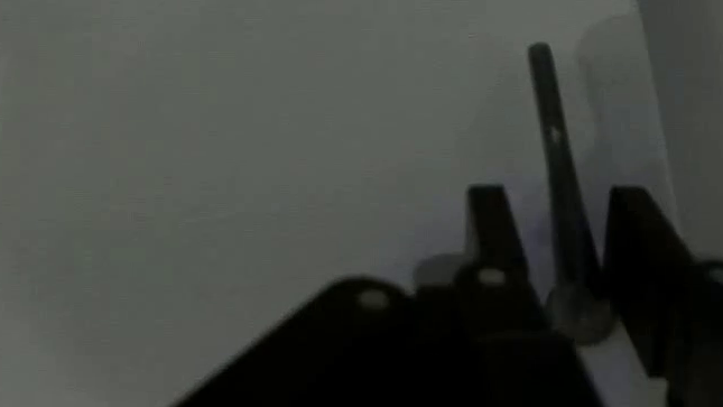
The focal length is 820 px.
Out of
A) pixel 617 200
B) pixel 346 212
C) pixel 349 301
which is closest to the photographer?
pixel 349 301

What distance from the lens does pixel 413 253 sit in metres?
0.197

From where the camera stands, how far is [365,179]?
0.205 metres

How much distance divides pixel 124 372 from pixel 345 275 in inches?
2.38

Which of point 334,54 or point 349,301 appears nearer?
point 349,301

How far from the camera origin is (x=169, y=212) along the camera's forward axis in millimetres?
216

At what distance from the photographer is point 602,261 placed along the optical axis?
17.0 cm

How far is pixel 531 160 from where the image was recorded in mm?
196

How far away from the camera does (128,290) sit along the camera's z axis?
0.214 meters

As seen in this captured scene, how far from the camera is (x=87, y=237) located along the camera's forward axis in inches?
8.67

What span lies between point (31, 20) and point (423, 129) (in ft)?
0.410

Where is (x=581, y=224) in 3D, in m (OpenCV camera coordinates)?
(0.047, 0.005, 0.174)

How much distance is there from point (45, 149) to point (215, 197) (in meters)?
0.054

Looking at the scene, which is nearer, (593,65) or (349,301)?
(349,301)

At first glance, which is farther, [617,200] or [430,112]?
[430,112]

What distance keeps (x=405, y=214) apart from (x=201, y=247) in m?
0.053

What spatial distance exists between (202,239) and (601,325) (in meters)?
0.100

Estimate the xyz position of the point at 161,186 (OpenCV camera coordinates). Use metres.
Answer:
(-0.052, -0.005, 0.219)

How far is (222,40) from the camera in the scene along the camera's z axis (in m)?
0.227

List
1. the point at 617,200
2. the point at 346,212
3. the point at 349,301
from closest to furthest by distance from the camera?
the point at 349,301 → the point at 617,200 → the point at 346,212

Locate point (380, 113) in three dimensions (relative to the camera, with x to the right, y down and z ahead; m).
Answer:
(0.005, -0.023, 0.209)

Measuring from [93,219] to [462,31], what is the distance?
0.109m

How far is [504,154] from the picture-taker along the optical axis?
0.198 metres
